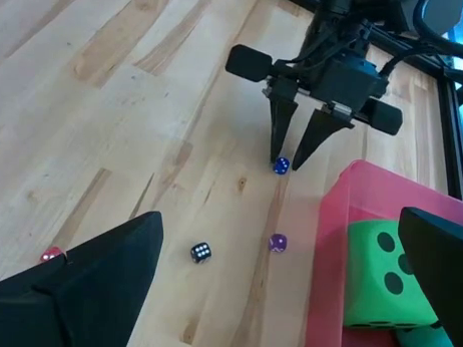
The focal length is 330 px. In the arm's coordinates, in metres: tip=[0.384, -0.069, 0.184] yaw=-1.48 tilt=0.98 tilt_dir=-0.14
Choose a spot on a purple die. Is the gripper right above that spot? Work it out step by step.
Purple die: at (278, 239)
Going straight down, the gripper lands at: (194, 321)
Gap right in the picture ≈ 0.070 m
Gap up in the picture ≈ 0.075 m
Picture right, in the arm's axes = (cos(yaw), sin(yaw)) = (cos(-1.48), sin(-1.48)) = (0.091, -0.996)
Picture up, in the arm's axes = (-sin(yaw), cos(yaw)) = (0.996, 0.091)
Move = gap right × picture right + gap up × picture up = 0.070 × (0.091, -0.996) + 0.075 × (0.996, 0.091) = (0.081, -0.063) m
Goal = tip + move = (0.384, -0.069) + (0.081, -0.063) = (0.465, -0.132) m
Length of the move = √(0.081² + (-0.063)²) = 0.103 m
Lined up (within 0.02 m)? 0.103 ≥ 0.02, so no
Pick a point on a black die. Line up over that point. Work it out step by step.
Black die: at (200, 251)
Going straight down, the gripper lands at: (194, 321)
Gap right in the picture ≈ -0.002 m
Gap up in the picture ≈ 0.053 m
Picture right, in the arm's axes = (cos(yaw), sin(yaw)) = (cos(-1.48), sin(-1.48)) = (0.091, -0.996)
Picture up, in the arm's axes = (-sin(yaw), cos(yaw)) = (0.996, 0.091)
Move = gap right × picture right + gap up × picture up = -0.002 × (0.091, -0.996) + 0.053 × (0.996, 0.091) = (0.053, 0.007) m
Goal = tip + move = (0.384, -0.069) + (0.053, 0.007) = (0.437, -0.062) m
Length of the move = √(0.053² + 0.007²) = 0.053 m
Lined up before moving (within 0.02 m)? 0.053 ≥ 0.02, so no
